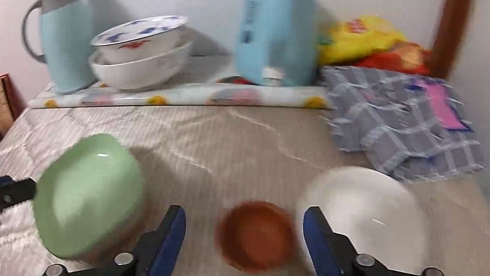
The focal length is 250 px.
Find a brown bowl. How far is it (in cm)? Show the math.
Position in the image: (258, 236)
Edge pixels: (217, 244), (293, 228)
Size in the image = sqrt((293 - 217)^2 + (244 - 228)^2) = 78 px
Real size ≈ 6.9 cm
Depth = focal length * real size / size in the image = 250 * 6.9 / 78 = 22.1 cm
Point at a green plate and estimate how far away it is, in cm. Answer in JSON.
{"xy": [89, 195], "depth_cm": 24.9}
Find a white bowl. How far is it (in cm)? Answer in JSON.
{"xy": [365, 216], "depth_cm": 22.1}
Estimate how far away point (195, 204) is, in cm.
26.2
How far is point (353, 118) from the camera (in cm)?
29.6
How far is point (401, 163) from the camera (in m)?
0.285
